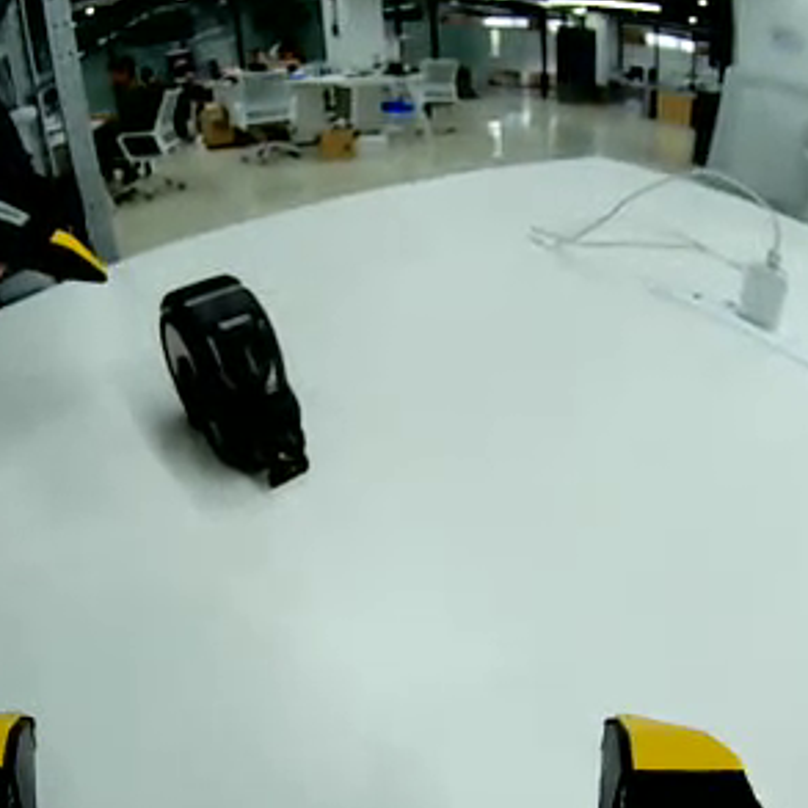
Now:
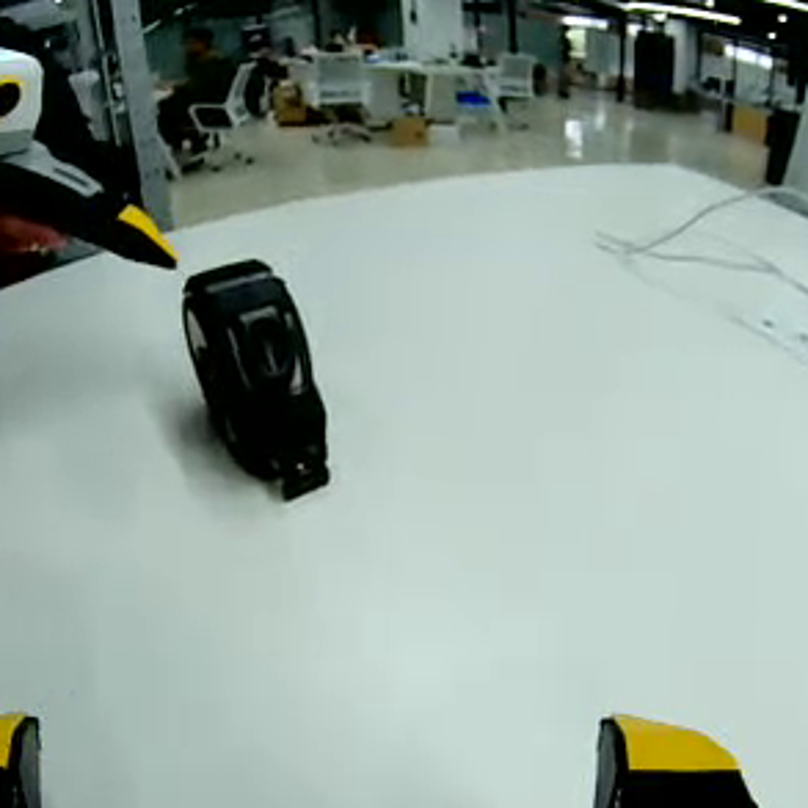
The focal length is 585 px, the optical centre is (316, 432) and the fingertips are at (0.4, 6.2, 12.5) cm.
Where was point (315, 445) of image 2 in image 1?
[293, 435]
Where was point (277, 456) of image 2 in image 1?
[259, 449]
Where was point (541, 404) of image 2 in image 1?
[491, 385]
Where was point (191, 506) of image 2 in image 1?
[177, 504]
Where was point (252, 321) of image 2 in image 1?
[230, 328]
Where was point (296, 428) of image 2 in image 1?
[274, 423]
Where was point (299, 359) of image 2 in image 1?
[273, 361]
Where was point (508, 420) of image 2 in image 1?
[463, 403]
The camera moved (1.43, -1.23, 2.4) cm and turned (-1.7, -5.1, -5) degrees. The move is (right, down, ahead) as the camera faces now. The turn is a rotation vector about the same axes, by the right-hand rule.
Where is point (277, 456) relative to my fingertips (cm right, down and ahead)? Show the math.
Match in image 1: (259, 449)
Lens distortion: small
Without the rotation = (259, 449) rotated by (1.7, 5.1, 5) degrees = (311, 429)
Parallax in x = 311 − 277 = 34 px
Pixels from centre = 311 − 316 = -5 px
Depth = (focal length × move right − pixels from centre × move ahead) / parallax = (585 × 1.43 − (-5) × 2.4) / 34 = (836.55 − (-12)) / 34 = 848.55 / 34 = 25.0 cm
Right of the camera = (x − centre x) × depth / focal length = (277 − 316) × 25.0 / 585 = -1.7 cm
Down from the camera = (y − centre y) × depth / focal length = (456 − 432) × 25.0 / 585 = 1.0 cm
From the fingertips = (right, down, depth) − fingertips = (-1.7, 1.0, 25.0) − (0.4, 6.2, 12.5) = (-2.1, -5.2, 12.5) cm
Between the fingers? no
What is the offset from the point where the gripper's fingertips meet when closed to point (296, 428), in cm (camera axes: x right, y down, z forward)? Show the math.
Match in image 1: (274, 423)
Lens distortion: small
Without the rotation = (274, 423) rotated by (1.7, 5.1, 5) degrees = (328, 404)
Parallax in x = 328 − 296 = 32 px
Pixels from centre = 328 − 316 = 12 px
Depth = (focal length × move right − pixels from centre × move ahead) / parallax = (585 × 1.43 − 12 × 2.4) / 32 = (836.55 − 28.8) / 32 = 807.75 / 32 = 25.2 cm
Right of the camera = (x − centre x) × depth / focal length = (296 − 316) × 25.2 / 585 = -0.9 cm
Down from the camera = (y − centre y) × depth / focal length = (428 − 432) × 25.2 / 585 = -0.2 cm
From the fingertips = (right, down, depth) − fingertips = (-0.9, -0.2, 25.2) − (0.4, 6.2, 12.5) = (-1.3, -6.4, 12.7) cm
Between the fingers? no
